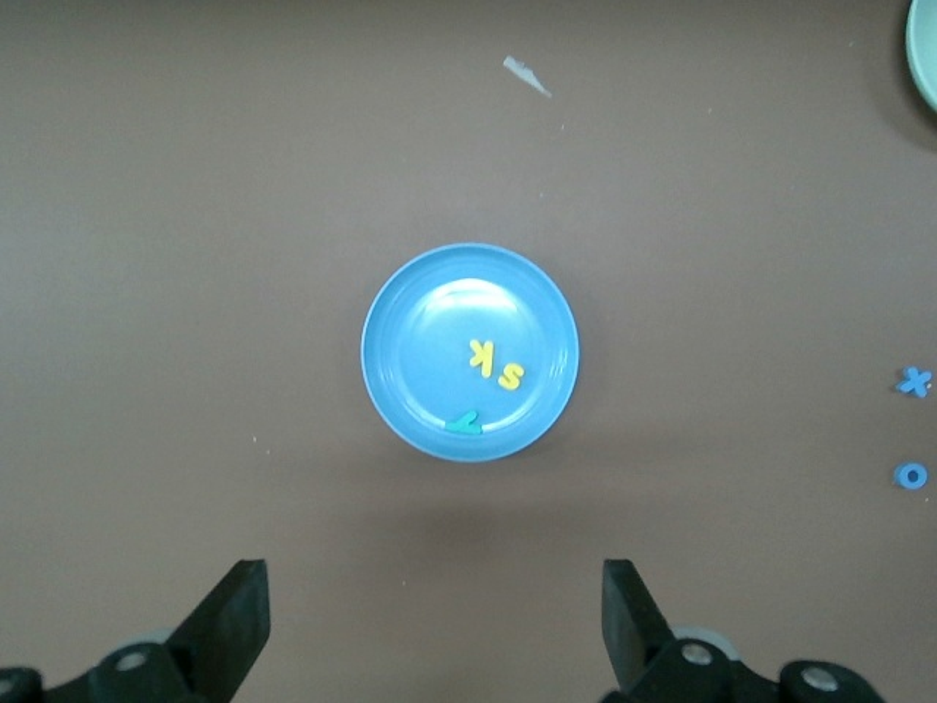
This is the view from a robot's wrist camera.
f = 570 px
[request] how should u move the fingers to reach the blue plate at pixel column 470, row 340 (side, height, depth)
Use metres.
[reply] right by 0.007, up by 0.046, forward by 0.370
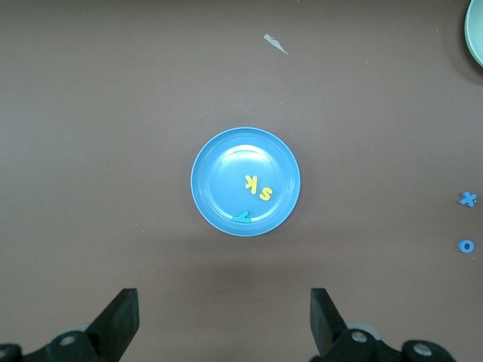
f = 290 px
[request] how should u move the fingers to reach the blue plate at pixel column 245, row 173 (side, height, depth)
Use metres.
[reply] right by 0.013, up by 0.048, forward by 0.384
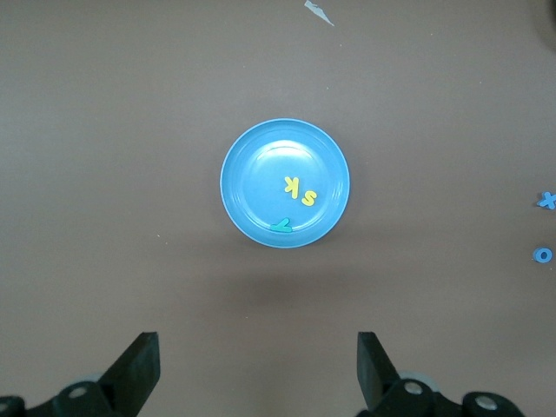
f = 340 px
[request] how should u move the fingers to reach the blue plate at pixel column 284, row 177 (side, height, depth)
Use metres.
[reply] right by 0.016, up by 0.084, forward by 0.373
